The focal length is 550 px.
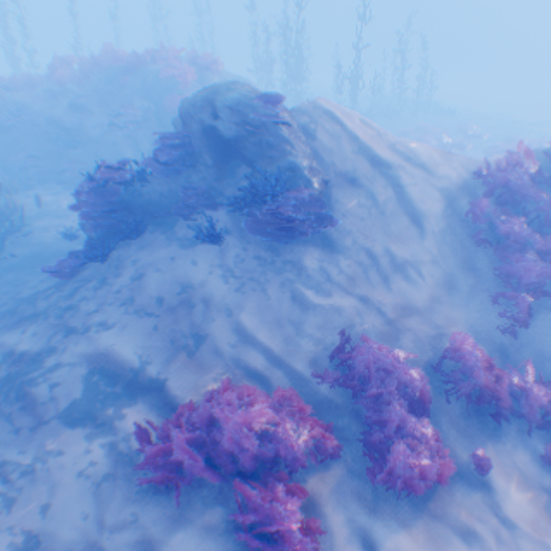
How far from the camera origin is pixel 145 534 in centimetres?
720

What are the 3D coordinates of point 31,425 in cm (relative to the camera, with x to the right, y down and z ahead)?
(-361, 233, 905)

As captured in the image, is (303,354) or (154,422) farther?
(303,354)

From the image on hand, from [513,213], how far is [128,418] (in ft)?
29.9

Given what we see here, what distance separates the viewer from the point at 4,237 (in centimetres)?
1682

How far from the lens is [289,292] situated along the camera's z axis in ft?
33.7

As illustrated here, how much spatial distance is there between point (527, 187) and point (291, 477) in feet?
28.2

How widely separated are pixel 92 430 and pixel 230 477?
2.32 m

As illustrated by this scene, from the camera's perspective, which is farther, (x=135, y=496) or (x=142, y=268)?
(x=142, y=268)

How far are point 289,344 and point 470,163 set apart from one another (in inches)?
262

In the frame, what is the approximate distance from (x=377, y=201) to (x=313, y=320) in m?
3.26

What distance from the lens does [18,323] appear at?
11649mm

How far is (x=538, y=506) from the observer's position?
8119 millimetres

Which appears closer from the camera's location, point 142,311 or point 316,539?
point 316,539

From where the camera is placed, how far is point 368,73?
70733 mm

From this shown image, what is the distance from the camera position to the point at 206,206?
11661mm

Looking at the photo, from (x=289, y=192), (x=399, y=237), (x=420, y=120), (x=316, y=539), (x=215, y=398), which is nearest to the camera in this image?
(x=316, y=539)

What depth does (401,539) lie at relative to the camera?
23.7 feet

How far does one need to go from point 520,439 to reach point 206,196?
768 cm

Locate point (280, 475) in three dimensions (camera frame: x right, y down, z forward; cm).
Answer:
(10, 274, 743)

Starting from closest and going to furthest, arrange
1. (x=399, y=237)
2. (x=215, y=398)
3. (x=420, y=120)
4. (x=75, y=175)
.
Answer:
1. (x=215, y=398)
2. (x=399, y=237)
3. (x=75, y=175)
4. (x=420, y=120)

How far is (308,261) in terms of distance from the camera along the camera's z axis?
10.7 meters

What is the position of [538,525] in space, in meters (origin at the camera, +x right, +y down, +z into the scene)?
(4.12, 3.94, 7.86)
